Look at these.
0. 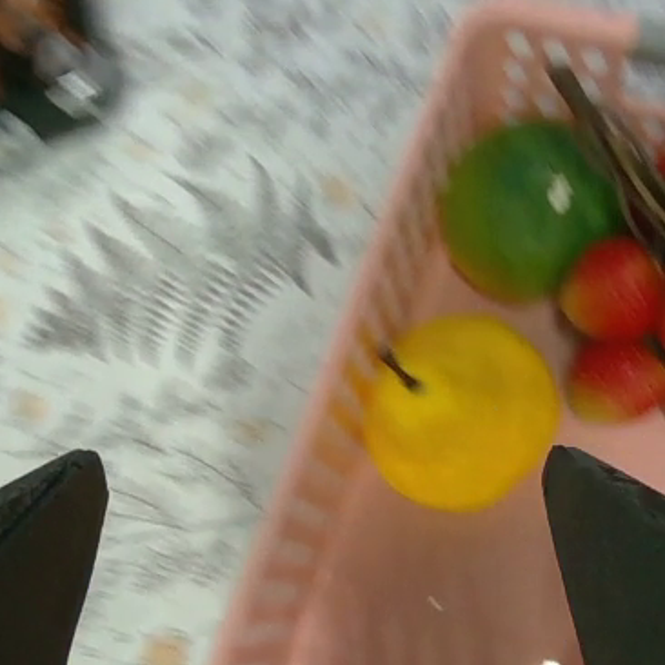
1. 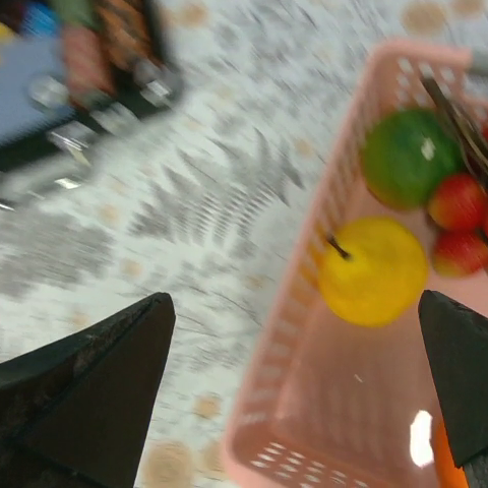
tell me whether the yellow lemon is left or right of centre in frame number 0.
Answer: right
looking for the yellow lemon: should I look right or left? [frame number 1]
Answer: right
